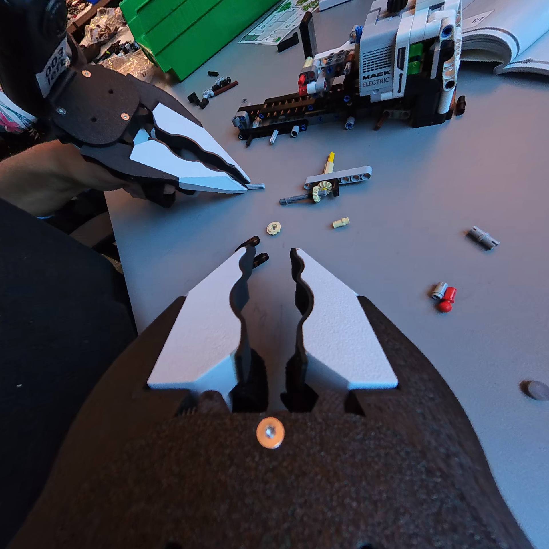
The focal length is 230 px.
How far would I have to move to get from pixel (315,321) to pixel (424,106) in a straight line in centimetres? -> 20.2
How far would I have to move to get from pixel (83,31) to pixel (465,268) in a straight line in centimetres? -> 300.3
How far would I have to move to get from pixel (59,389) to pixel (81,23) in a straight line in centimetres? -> 292.5
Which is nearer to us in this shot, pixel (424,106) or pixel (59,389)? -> pixel (59,389)
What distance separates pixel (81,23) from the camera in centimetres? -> 177.8
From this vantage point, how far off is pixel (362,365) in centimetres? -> 6.8
